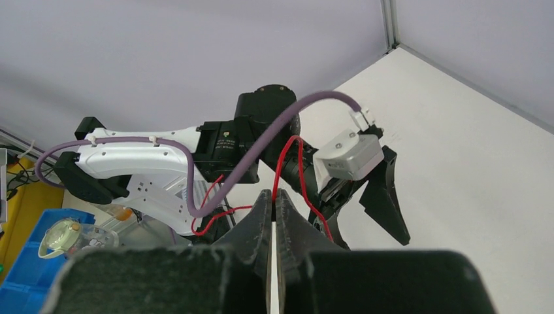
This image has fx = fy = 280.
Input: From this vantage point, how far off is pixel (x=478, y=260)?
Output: Approx. 50.9 centimetres
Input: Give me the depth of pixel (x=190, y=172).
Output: Approx. 35.9 centimetres
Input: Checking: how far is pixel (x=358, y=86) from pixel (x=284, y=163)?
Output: Approx. 62.1 centimetres
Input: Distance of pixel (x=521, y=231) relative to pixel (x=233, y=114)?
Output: Approx. 74.1 centimetres
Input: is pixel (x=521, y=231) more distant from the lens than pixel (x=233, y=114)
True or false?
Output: False
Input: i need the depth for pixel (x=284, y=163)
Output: Approx. 33.6 centimetres
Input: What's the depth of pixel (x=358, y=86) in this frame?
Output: Approx. 86.2 centimetres
